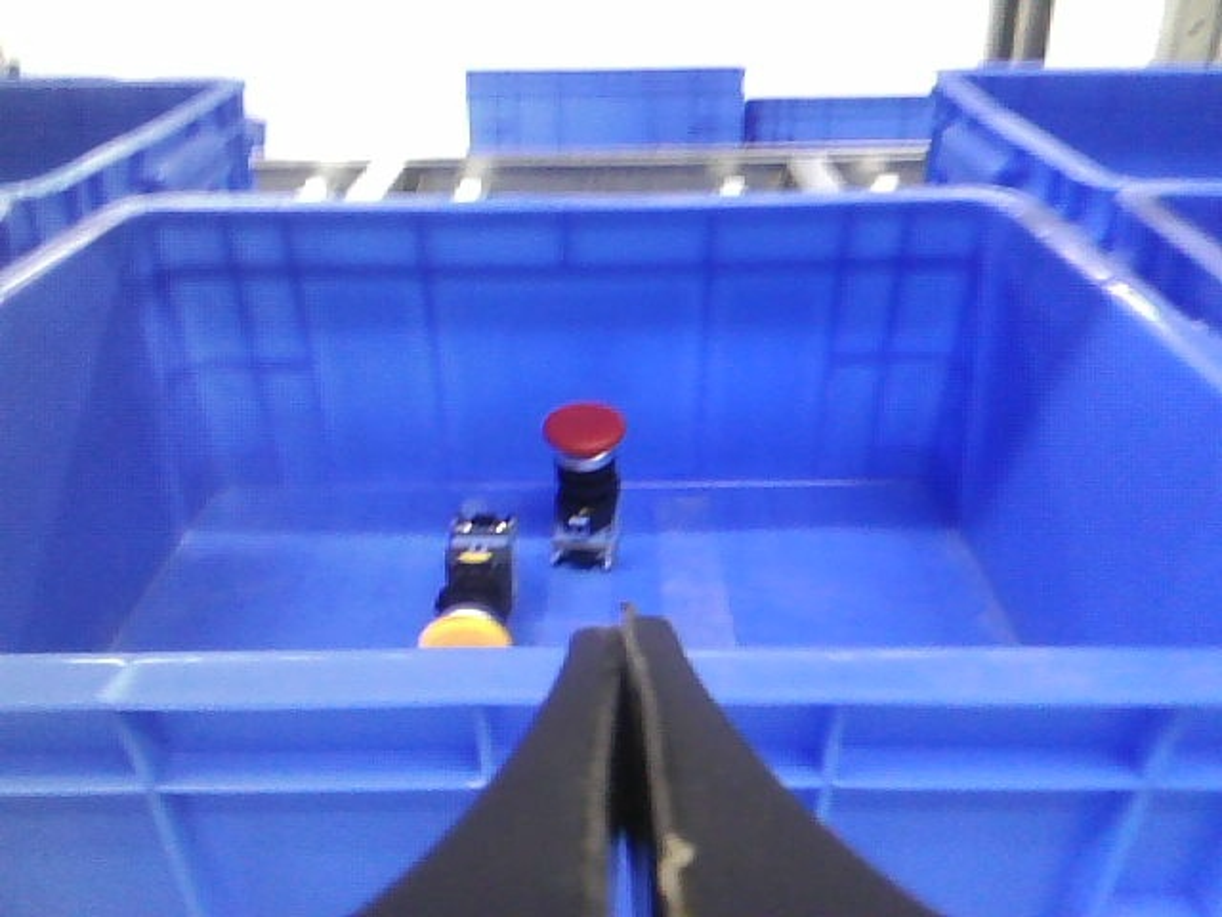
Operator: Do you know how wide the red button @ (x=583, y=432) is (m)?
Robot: 0.038 m.
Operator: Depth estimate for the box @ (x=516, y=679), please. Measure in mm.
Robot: 178 mm.
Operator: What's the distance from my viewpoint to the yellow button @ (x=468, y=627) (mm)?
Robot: 385 mm.
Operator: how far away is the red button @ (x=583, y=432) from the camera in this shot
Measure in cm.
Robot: 42.8 cm.
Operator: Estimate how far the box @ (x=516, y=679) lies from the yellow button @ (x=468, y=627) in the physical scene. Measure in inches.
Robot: 8.4 in.
